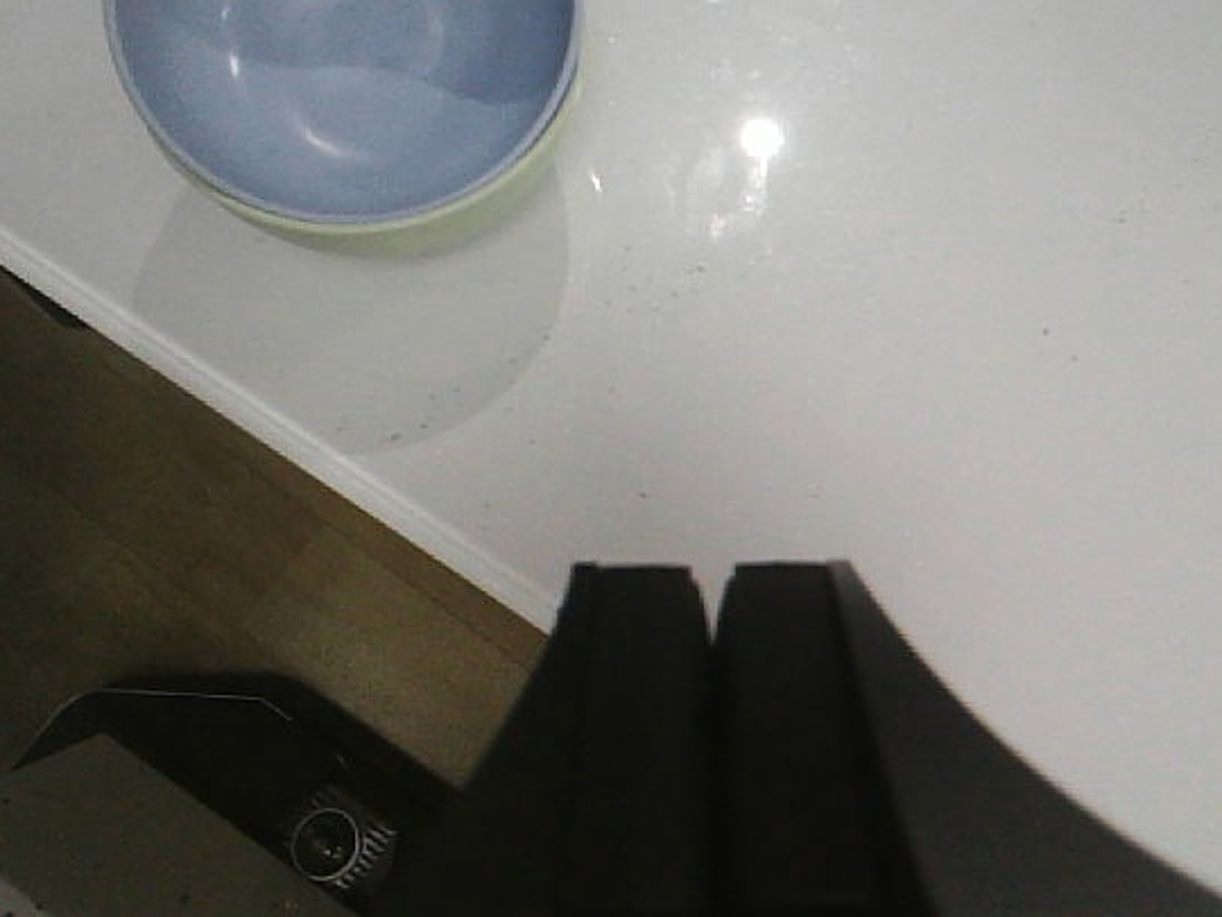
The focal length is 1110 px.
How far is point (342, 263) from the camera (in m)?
0.373
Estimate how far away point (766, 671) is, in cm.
9.5
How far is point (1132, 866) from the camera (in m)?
0.071
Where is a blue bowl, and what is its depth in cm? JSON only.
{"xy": [345, 5], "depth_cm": 37.7}
